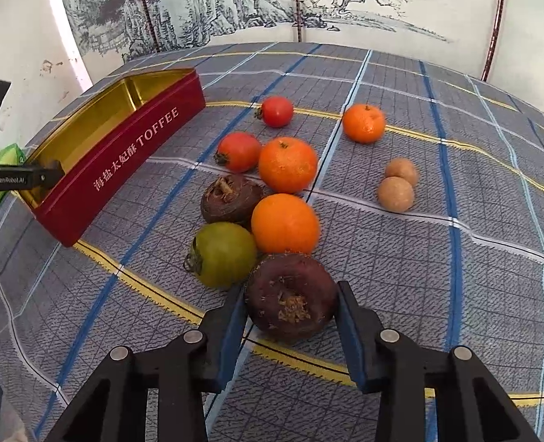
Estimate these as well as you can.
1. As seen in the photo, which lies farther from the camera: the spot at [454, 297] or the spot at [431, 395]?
The spot at [454, 297].
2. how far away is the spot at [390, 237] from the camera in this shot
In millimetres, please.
149 mm.
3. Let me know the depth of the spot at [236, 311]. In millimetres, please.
94 mm.
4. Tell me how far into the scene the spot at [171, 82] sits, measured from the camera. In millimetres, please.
290 mm.
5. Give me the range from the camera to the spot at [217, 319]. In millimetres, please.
87 mm.
